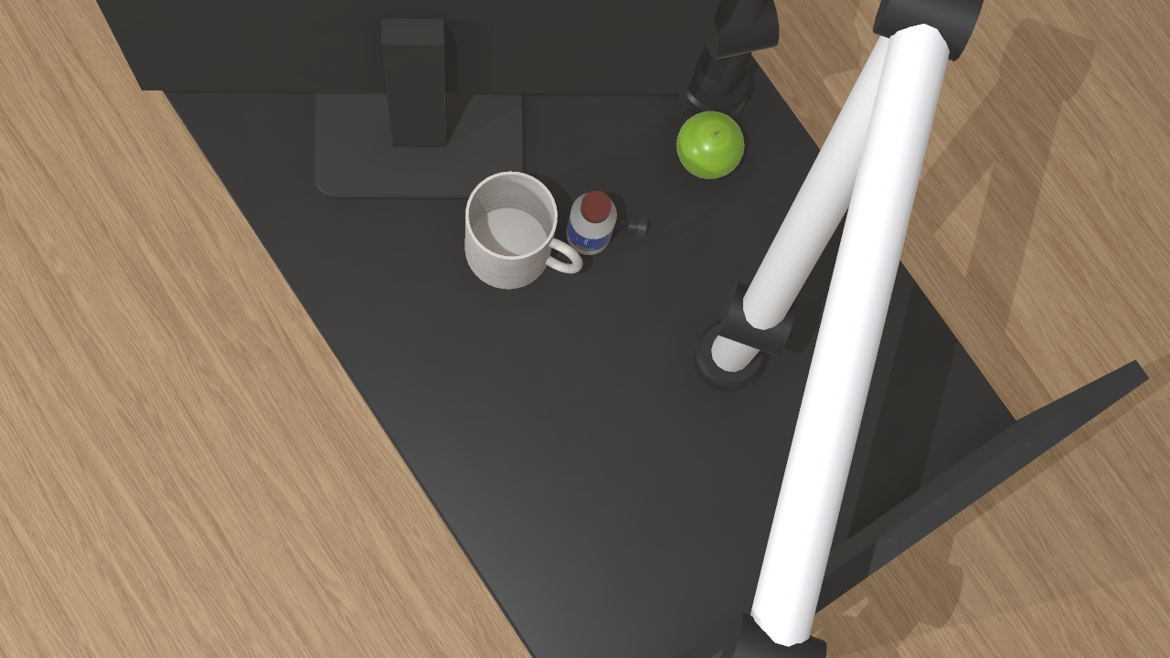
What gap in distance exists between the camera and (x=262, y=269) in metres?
2.521

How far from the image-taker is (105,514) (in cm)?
241.7

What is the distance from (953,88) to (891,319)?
1098 mm

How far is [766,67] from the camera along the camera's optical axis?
2665mm

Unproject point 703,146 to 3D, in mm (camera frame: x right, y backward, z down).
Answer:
(122, -1660, -188)

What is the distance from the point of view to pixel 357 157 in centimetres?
168.3

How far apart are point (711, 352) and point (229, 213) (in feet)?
3.771

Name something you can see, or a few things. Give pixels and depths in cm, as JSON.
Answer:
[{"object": "bottle", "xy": [591, 223], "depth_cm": 160.9}]

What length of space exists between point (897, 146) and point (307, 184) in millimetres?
789

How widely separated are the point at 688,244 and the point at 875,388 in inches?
9.69

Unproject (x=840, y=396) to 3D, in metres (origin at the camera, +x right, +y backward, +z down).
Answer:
(0.168, -1.063, 0.044)

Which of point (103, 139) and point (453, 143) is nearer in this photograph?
point (453, 143)

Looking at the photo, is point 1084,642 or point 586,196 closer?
point 586,196

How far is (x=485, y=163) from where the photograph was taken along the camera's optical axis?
169.2 centimetres

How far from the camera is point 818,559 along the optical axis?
106.2cm

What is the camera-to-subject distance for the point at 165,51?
1.497 meters

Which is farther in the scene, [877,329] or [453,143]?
[453,143]

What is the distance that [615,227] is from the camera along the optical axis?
1.698m
